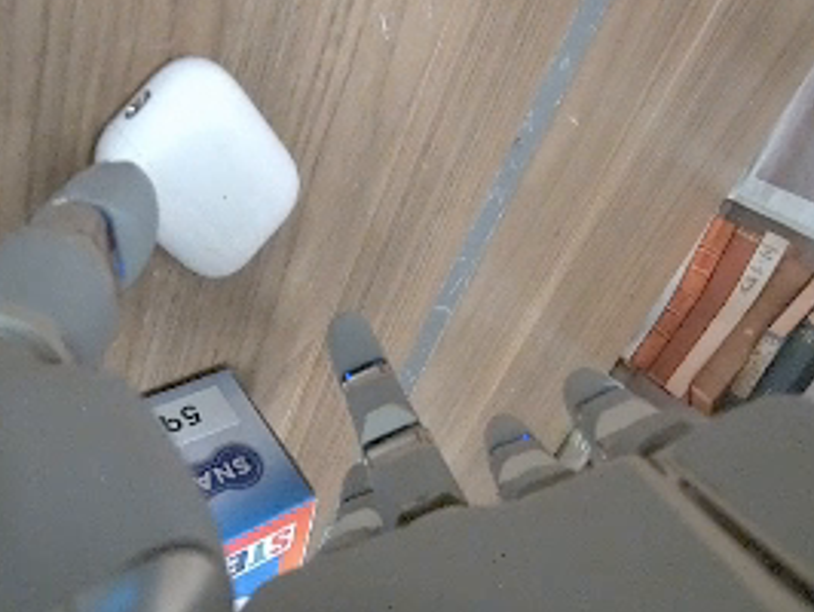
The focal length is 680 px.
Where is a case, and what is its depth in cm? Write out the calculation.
Location: (200, 166)
Opposite edges: (142, 91), (261, 242)
Size in the image = √((261 − 142)² + (242 − 91)²) = 192 px
Actual size ≈ 5.2 cm
Depth = focal length × actual size / size in the image = 680 × 5.2 / 192 = 18.4 cm
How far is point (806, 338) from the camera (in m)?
0.451
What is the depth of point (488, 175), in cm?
29.2
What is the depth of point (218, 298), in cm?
23.8
